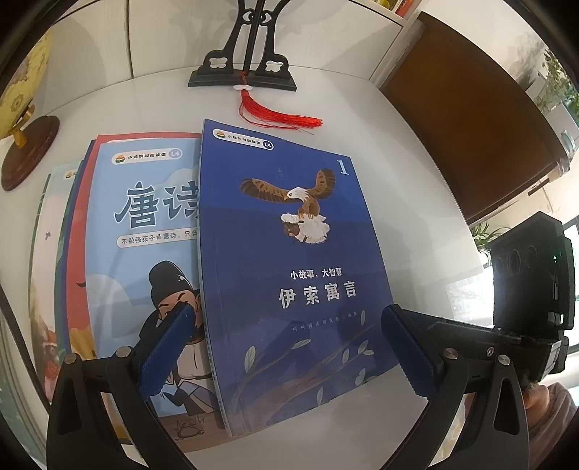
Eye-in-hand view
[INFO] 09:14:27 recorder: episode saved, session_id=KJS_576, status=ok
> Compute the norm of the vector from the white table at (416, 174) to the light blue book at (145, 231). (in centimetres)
Approximately 34.2cm.
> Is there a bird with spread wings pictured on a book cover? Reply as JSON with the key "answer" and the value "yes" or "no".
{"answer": "yes"}
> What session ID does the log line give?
KJS_576
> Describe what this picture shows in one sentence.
A black gripper reaches towards a dark blue book with Chinese writing that lies beside and partly over other books on a shiny white table, with a black stand and a red tassel behind them.
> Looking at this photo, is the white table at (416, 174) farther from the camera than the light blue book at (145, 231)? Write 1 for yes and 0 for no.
1
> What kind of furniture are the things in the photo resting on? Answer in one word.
Table
